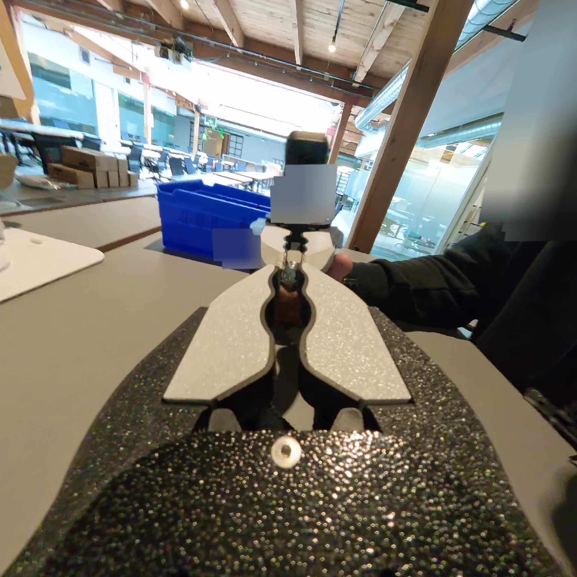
Question: camera-to-blue plastic bin @ <199, 215> minus camera-to-table @ <93, 328>?
Answer: about 0.167 m

Question: Are the camera and the black sleeve @ <437, 290> more than 0.29 m apart? Yes or no?
Answer: yes

Question: Identify whichever of point <443, 58> and point <62, 171> lies farther from the camera.
Answer: point <62, 171>

Question: For this photo, is point <37, 28> or the bolt @ <289, 274> closer to the camera?
Answer: the bolt @ <289, 274>

